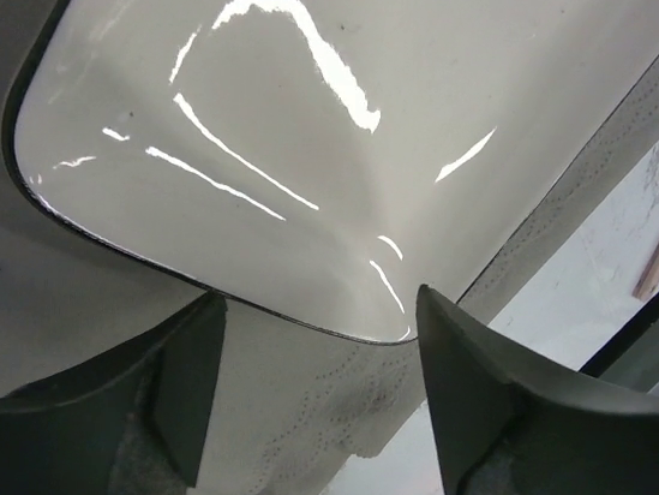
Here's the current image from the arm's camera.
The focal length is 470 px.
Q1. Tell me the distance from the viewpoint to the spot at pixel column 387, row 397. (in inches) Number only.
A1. 9.3

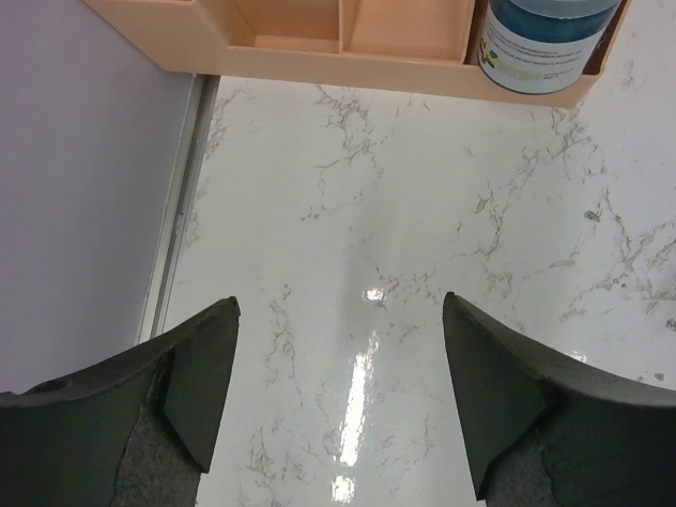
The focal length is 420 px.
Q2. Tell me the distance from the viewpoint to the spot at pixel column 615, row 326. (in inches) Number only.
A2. 10.6

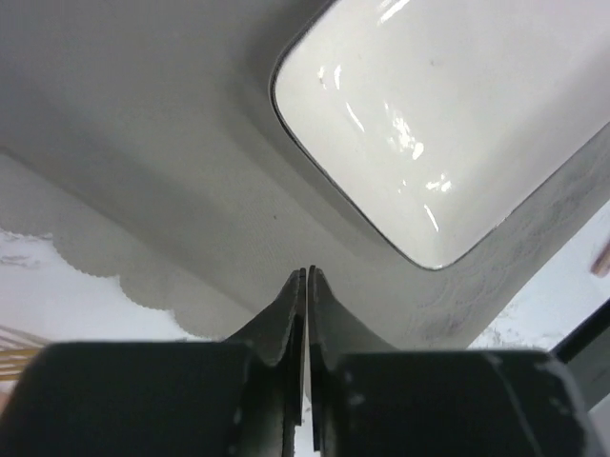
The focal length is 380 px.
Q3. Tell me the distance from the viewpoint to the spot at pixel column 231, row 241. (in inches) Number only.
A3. 7.9

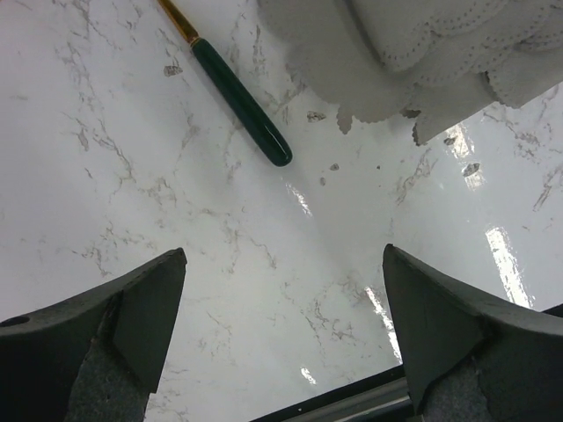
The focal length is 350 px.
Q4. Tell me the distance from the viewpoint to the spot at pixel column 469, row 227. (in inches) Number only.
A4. 9.2

